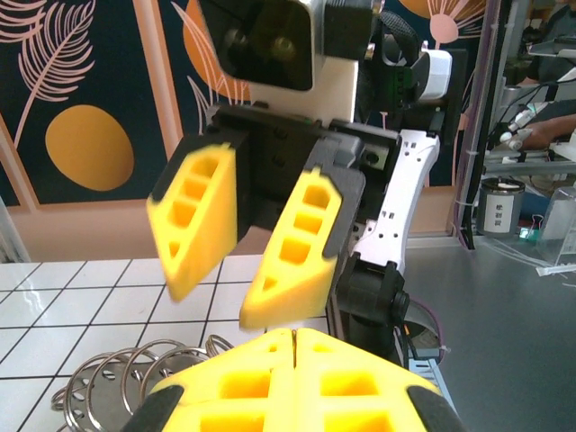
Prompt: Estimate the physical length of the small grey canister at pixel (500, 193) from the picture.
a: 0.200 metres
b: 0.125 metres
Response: b: 0.125 metres

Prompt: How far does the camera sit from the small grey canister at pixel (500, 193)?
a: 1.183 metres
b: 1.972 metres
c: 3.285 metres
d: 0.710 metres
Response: d: 0.710 metres

